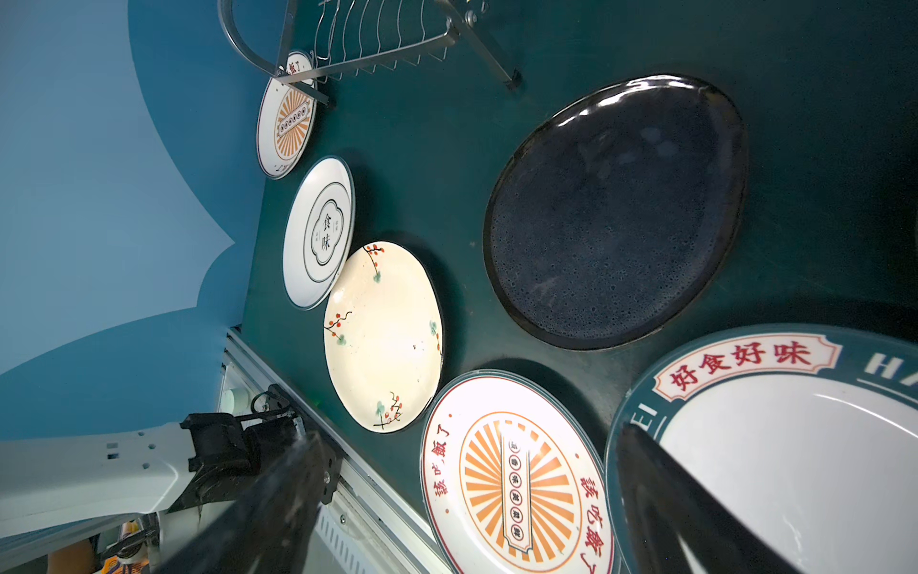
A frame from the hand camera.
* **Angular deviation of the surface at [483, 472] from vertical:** 89 deg
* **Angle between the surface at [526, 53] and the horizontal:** 0 deg
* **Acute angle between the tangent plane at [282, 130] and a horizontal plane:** 2 deg
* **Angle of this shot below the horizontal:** 54 deg
